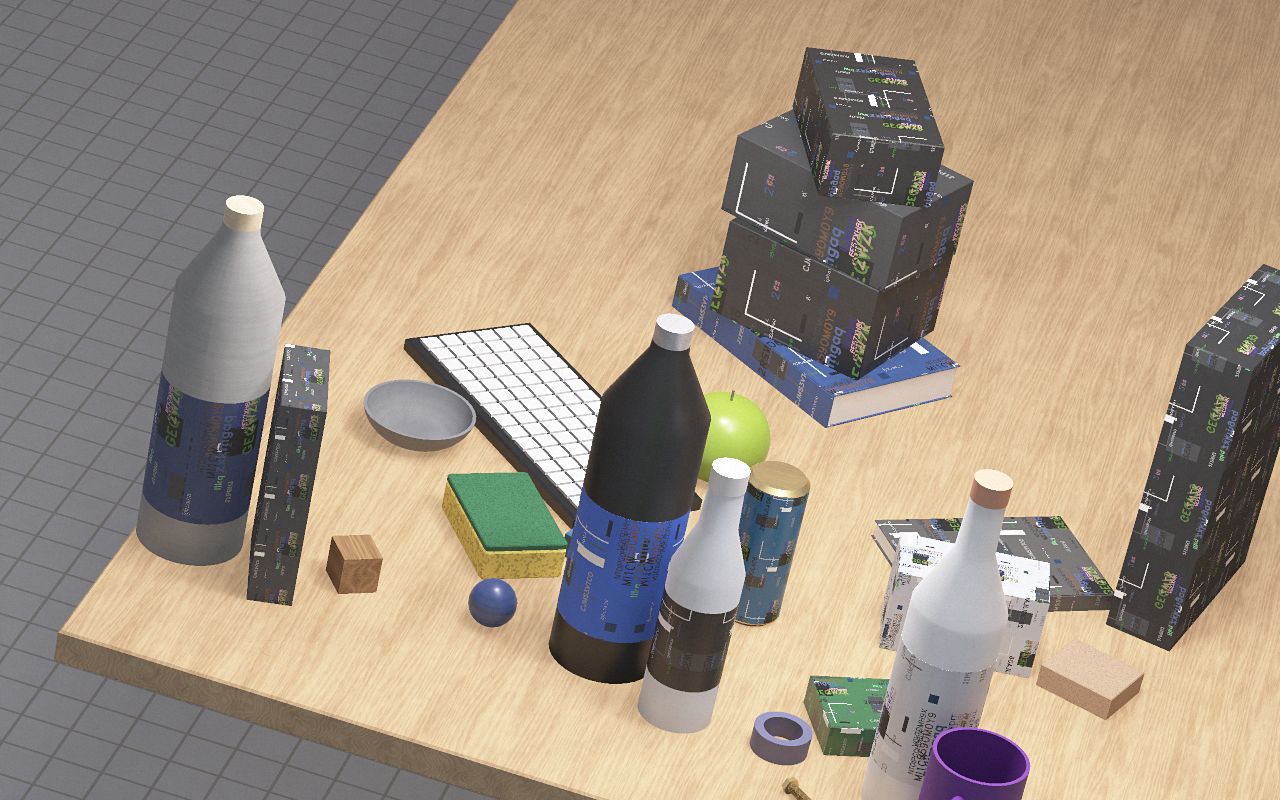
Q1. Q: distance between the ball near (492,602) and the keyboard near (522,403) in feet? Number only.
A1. 1.2

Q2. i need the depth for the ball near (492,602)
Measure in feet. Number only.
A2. 12.2

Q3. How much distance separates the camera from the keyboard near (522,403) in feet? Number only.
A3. 13.2

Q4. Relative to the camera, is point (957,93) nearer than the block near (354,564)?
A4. No.

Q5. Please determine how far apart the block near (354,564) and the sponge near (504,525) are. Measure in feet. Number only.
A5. 0.5

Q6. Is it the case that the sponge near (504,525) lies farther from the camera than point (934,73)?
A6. No.

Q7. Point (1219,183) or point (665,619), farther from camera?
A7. point (1219,183)

